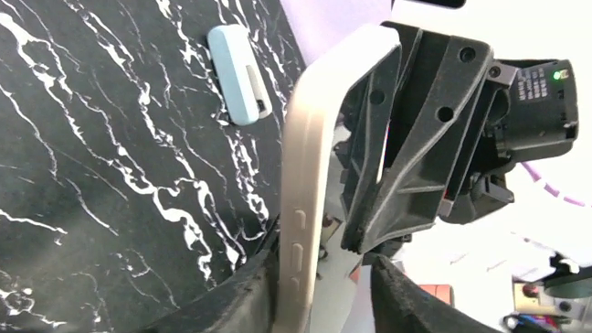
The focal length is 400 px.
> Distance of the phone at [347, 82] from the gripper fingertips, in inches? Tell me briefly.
Distance from the fingertips to the phone at [347, 82]: 2.9 inches.
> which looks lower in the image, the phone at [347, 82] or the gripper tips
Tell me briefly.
In the image, the gripper tips appear lower than the phone at [347, 82].
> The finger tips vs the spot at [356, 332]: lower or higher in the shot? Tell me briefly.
In the shot, the finger tips appear higher than the spot at [356, 332].
